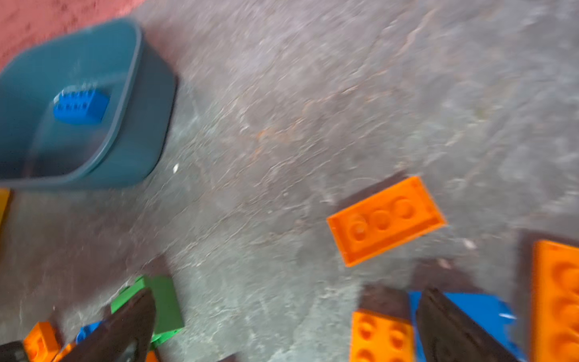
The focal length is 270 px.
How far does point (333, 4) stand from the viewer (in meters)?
0.251

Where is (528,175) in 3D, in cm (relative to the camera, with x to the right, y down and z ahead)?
(14.6, -0.4, 16.9)

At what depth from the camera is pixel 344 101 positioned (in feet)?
0.728

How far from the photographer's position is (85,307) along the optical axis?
25.5 centimetres

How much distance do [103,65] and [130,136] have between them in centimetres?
16.0

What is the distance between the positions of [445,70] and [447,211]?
0.101 metres

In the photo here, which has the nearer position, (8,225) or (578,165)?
(578,165)

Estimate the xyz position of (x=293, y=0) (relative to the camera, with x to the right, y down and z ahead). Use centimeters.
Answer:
(0.4, -18.1, 27.0)

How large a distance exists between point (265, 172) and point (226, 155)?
4.5cm

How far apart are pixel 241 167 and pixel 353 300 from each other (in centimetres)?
13.0

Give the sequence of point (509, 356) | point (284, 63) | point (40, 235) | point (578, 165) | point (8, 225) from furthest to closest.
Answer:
1. point (8, 225)
2. point (40, 235)
3. point (284, 63)
4. point (578, 165)
5. point (509, 356)

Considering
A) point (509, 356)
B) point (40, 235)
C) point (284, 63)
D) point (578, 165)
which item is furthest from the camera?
point (40, 235)

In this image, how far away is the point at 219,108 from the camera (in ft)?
0.870

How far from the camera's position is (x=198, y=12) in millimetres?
318

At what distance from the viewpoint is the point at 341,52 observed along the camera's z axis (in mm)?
235

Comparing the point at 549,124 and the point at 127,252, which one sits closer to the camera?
the point at 549,124

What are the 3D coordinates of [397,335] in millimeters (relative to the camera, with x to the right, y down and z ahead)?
(58, 77, 156)

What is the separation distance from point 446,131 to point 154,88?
0.254 m

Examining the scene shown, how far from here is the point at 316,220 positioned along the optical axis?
20.6 centimetres

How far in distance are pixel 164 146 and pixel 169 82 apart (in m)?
0.064

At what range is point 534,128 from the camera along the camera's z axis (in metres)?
0.173

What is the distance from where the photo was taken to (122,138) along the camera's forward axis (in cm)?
21.7

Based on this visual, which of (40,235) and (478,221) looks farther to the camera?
(40,235)
